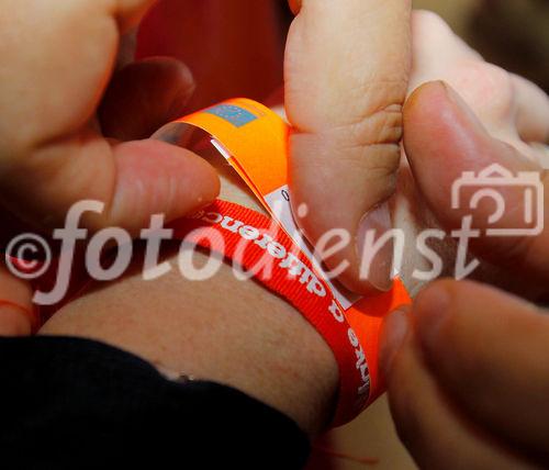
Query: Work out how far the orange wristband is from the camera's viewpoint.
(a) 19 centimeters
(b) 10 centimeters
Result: a
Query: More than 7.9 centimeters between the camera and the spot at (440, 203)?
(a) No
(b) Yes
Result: b
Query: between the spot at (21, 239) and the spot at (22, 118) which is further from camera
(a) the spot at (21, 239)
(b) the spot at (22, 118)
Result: a
